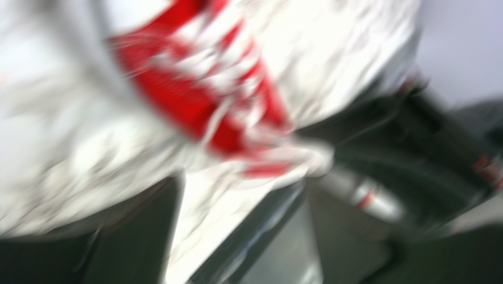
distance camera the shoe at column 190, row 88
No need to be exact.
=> approx. 17 cm
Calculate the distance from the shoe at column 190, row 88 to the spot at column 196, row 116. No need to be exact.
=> approx. 2 cm
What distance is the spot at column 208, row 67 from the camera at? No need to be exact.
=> approx. 16 cm
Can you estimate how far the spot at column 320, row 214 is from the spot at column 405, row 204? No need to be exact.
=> approx. 12 cm
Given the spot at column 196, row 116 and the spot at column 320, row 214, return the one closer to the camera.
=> the spot at column 320, row 214
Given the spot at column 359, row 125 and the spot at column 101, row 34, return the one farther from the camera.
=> the spot at column 359, row 125
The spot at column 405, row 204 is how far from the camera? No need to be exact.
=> approx. 19 cm
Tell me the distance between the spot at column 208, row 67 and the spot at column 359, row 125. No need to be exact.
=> approx. 12 cm
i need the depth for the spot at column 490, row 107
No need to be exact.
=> approx. 21 cm
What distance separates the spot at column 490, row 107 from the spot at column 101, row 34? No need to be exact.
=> approx. 28 cm
